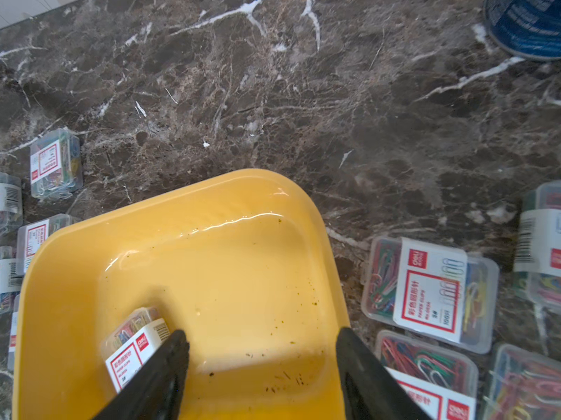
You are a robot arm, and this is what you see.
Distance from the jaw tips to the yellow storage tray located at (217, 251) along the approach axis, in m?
approx. 0.111 meters
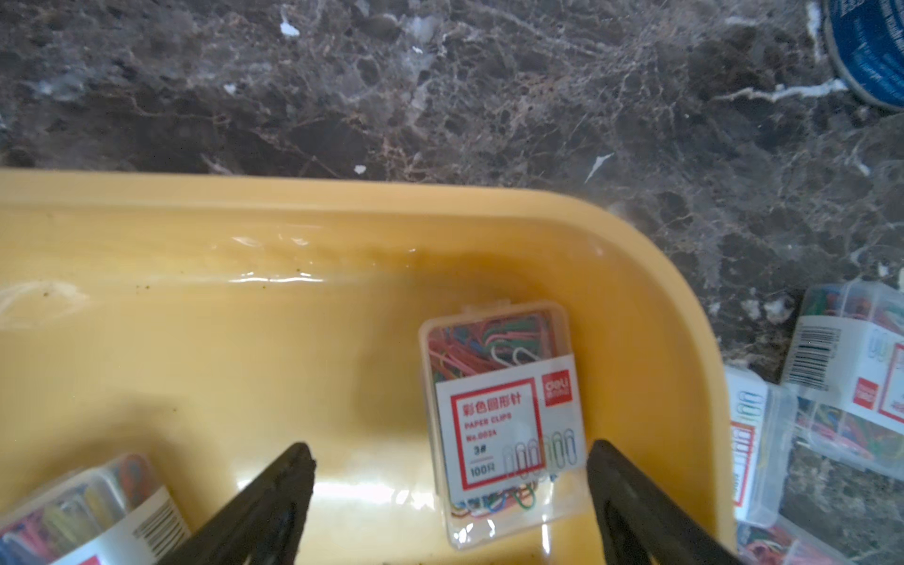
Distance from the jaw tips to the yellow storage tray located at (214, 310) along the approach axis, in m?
approx. 0.034 meters
